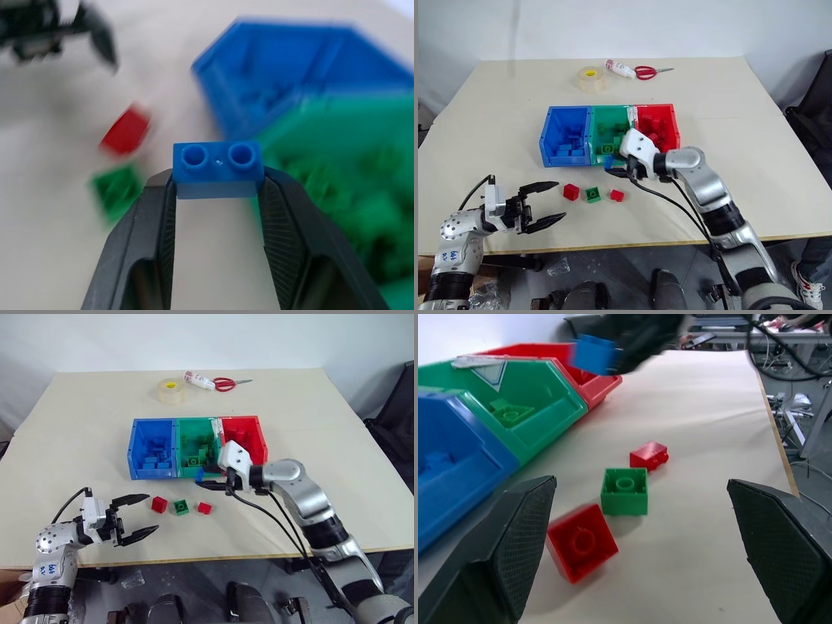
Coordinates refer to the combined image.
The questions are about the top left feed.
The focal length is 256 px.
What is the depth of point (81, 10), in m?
0.21
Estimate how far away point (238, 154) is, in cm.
9.3
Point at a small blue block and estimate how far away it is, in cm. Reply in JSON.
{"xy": [217, 170], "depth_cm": 9.0}
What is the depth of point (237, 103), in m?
0.21
